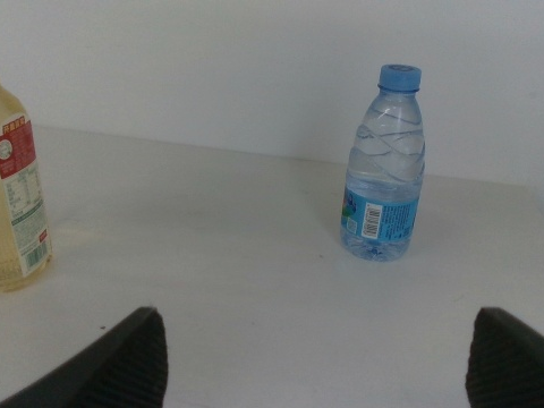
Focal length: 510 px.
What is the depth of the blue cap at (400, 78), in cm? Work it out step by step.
Physical size ≈ 2.9 cm
Opposite edges: (380, 78), (419, 78)
Apparent size = 419 − 380 = 39 px
Distance = focal length × physical size ÷ apparent size = 510 × 2.9 ÷ 39 = 37.9 cm
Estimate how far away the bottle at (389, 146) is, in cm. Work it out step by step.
Physical size ≈ 16.9 cm
Opposite edges: (370, 258), (404, 65)
Apparent size = √((404 − 370)² + (258 − 65)²) = 196 px
Distance = focal length × physical size ÷ apparent size = 510 × 16.9 ÷ 196 = 44.0 cm
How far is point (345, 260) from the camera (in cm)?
46.4
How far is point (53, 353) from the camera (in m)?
0.33
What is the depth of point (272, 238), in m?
0.49
